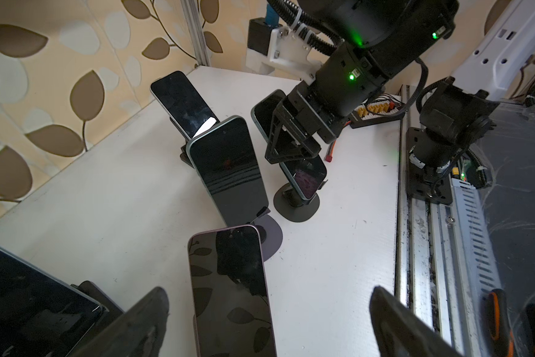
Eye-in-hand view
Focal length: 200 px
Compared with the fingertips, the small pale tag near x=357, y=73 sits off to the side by 84 mm right.
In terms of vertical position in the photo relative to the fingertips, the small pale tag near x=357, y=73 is further up.
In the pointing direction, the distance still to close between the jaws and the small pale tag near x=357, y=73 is 154 mm.
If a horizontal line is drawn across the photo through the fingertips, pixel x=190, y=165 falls above it.
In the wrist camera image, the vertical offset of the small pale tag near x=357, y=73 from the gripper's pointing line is 85 mm up.
